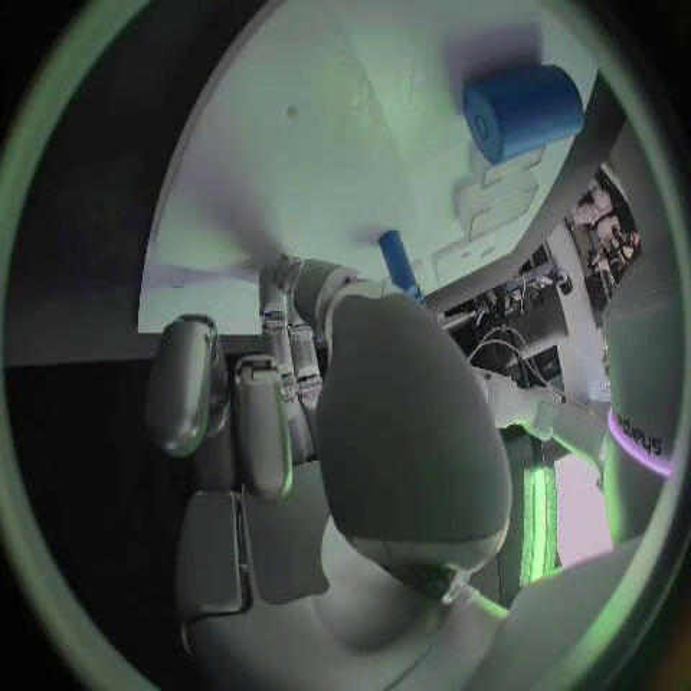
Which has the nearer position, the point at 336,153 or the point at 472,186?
the point at 336,153

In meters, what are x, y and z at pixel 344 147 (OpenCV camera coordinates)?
(0.002, -0.072, 0.071)

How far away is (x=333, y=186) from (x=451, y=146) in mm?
72

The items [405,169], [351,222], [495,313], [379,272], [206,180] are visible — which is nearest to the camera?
[206,180]

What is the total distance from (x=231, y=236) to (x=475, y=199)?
0.561ft

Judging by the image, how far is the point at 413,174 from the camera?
3.70 inches

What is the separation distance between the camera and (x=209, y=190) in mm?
65

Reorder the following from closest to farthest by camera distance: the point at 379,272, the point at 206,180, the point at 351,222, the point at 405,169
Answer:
the point at 206,180
the point at 405,169
the point at 351,222
the point at 379,272

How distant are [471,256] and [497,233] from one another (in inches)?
1.85

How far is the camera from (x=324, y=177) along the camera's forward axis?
0.084 meters

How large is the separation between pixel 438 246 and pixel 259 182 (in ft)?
0.591

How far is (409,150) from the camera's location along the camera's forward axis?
7.8 cm

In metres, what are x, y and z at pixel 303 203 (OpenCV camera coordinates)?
(-0.020, -0.062, 0.095)

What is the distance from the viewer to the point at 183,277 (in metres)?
0.103

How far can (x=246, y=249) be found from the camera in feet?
0.359

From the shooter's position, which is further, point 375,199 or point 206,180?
point 375,199

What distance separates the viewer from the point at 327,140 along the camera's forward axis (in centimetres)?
6.6

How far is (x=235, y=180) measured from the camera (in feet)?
0.221

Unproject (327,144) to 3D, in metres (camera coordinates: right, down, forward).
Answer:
(-0.006, -0.071, 0.068)

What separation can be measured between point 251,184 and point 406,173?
8.5cm

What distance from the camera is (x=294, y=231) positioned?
0.365 ft

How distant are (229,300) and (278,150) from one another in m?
0.118

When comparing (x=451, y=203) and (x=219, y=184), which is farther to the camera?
(x=451, y=203)
